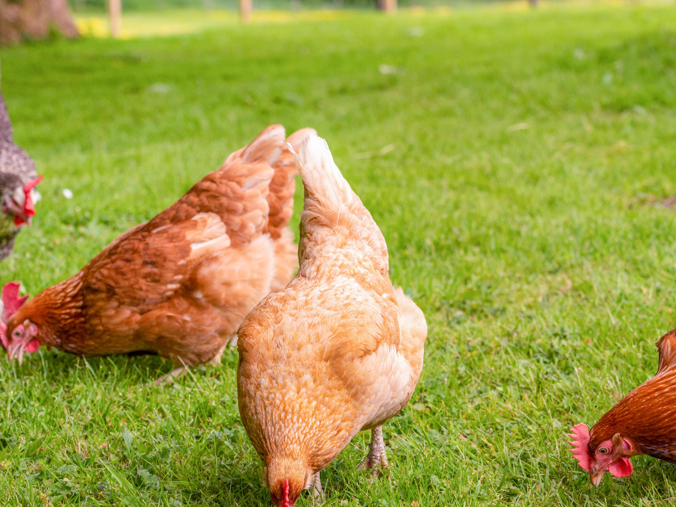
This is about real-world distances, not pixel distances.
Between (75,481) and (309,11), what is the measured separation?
35807 mm

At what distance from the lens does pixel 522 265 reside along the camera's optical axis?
196 inches

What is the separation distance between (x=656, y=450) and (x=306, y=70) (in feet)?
32.9

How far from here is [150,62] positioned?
13738 millimetres

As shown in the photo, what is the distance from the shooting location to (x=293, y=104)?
9933 millimetres

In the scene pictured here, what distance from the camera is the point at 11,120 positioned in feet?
30.0

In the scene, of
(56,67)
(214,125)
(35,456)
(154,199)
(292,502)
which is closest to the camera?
(292,502)

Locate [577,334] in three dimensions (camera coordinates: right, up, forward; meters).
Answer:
(1.09, -0.37, 4.11)

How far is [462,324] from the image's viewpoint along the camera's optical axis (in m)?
4.34

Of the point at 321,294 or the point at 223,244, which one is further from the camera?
the point at 223,244

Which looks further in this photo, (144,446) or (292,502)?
(144,446)

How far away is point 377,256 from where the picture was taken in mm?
3404

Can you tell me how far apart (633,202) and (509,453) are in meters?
3.19

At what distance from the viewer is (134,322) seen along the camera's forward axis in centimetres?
391

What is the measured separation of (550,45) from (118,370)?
33.1 ft

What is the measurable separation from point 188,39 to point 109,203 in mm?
12533

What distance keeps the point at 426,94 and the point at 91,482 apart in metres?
7.54

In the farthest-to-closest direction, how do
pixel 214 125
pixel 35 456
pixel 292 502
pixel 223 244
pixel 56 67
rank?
pixel 56 67, pixel 214 125, pixel 223 244, pixel 35 456, pixel 292 502

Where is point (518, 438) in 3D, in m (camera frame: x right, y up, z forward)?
(0.67, -0.69, 3.35)

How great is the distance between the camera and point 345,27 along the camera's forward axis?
63.7 feet

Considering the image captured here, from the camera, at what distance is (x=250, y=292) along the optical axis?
13.3 feet

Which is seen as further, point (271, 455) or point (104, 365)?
point (104, 365)

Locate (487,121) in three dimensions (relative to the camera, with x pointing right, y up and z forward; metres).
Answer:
(1.40, 1.23, 8.41)
